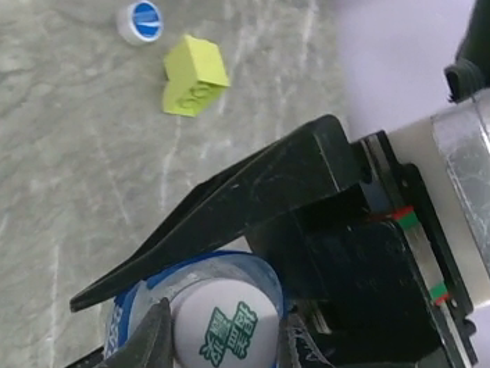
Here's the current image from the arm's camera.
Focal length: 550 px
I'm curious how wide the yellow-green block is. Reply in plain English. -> The yellow-green block: about 0.048 m.
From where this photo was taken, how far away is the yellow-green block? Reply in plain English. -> Looks like 0.403 m.
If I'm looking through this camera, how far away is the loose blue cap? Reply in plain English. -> Looks like 0.393 m.
